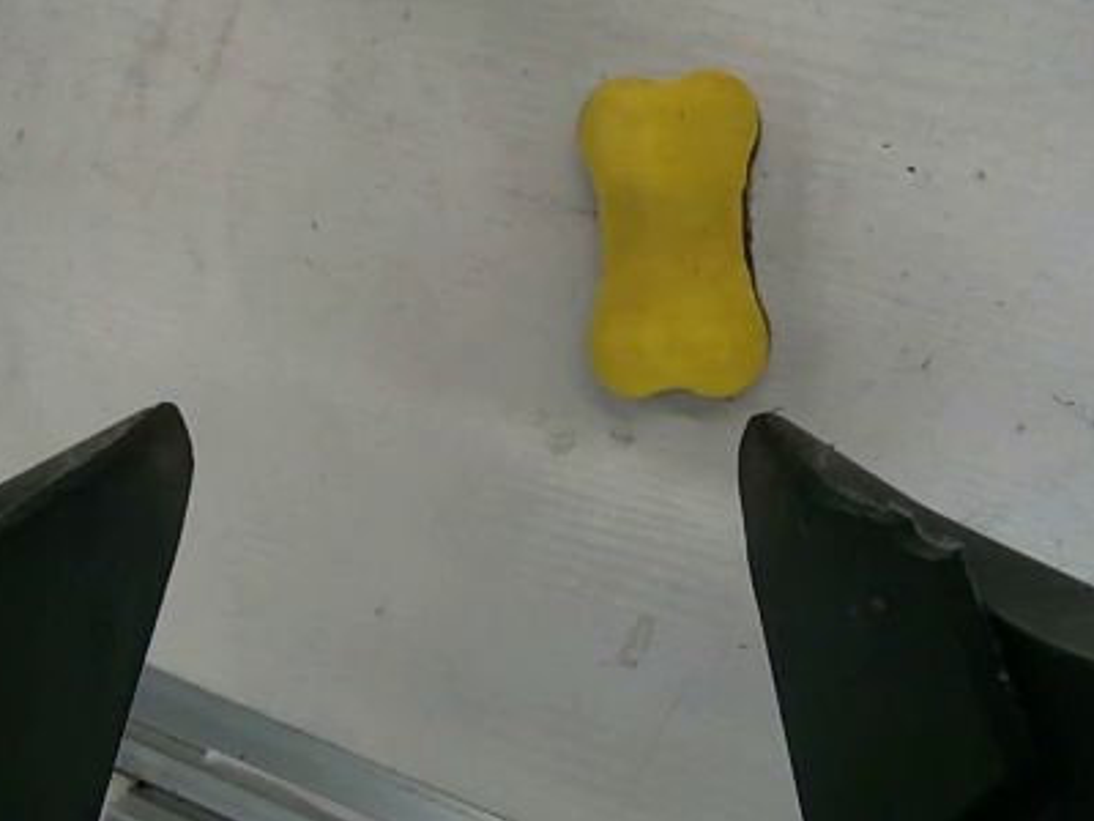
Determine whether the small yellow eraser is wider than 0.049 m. no
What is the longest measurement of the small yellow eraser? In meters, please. 0.07 m
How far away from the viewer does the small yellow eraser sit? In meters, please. 0.24 m
